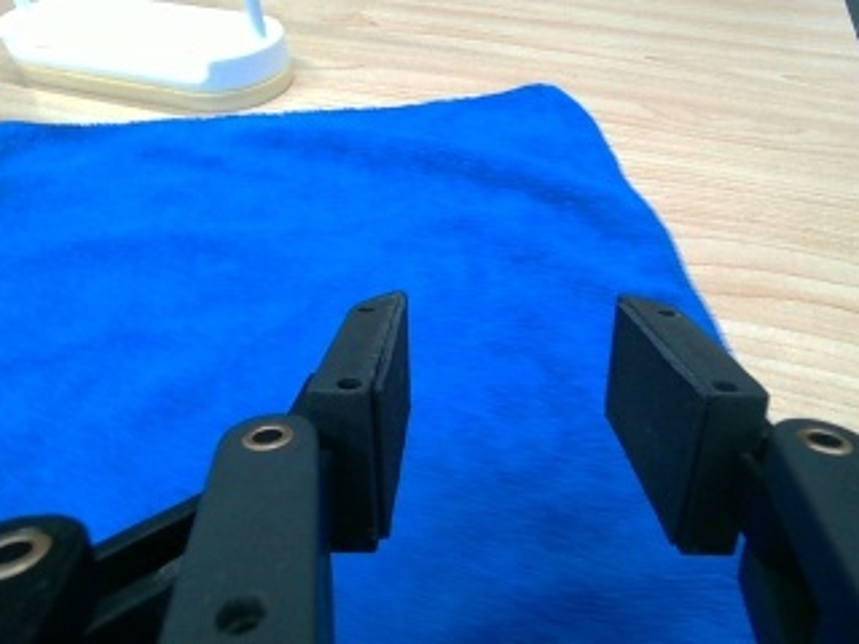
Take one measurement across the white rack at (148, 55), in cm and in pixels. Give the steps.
Real size ≈ 15.5 cm
Edge pixels: (9, 56), (288, 56)
Apparent size = 288 − 9 = 279 px
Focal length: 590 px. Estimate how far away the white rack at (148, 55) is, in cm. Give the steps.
Depth = focal length × real size ÷ apparent size = 590 × 15.5 ÷ 279 = 32.8 cm
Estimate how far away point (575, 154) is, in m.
0.255
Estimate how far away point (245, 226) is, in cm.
22.8
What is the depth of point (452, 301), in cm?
19.9
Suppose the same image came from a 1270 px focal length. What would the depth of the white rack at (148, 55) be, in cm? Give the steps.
Depth = focal length × real size ÷ apparent size = 1270 × 15.5 ÷ 279 = 70.6 cm
